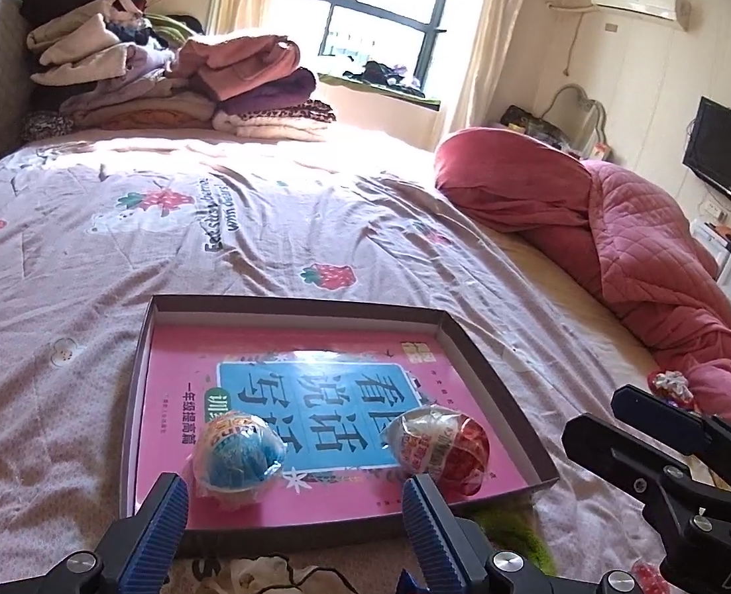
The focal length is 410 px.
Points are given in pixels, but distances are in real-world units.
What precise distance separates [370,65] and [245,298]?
9.942 ft

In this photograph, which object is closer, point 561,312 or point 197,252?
point 197,252

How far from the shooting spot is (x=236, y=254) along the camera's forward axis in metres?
0.467

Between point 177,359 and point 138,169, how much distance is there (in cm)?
51.7

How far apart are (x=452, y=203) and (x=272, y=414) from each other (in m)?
0.787

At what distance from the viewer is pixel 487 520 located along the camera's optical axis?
0.753ft

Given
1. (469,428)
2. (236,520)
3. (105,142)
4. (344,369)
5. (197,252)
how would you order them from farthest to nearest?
1. (105,142)
2. (197,252)
3. (344,369)
4. (469,428)
5. (236,520)

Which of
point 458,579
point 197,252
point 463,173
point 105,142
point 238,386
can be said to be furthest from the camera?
point 463,173

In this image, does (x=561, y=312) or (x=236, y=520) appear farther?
(x=561, y=312)

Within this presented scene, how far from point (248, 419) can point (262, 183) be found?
1.899 ft

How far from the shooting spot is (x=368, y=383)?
1.136ft

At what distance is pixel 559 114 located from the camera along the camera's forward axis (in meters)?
2.992

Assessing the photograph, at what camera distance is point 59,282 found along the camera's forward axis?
0.339 meters

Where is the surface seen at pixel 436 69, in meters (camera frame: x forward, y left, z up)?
(3.166, -0.681, 2.006)

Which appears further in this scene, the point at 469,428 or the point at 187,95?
the point at 187,95

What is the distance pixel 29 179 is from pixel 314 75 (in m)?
0.892

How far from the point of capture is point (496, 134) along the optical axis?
898 mm

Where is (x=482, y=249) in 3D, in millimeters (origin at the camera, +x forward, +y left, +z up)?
(704, -206, 88)

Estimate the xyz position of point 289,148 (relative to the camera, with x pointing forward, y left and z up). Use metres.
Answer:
(0.955, 0.173, 0.374)

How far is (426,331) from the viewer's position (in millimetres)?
440

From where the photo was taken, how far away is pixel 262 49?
1042 millimetres

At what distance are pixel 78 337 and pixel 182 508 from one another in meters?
0.269

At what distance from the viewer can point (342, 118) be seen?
2.736 metres
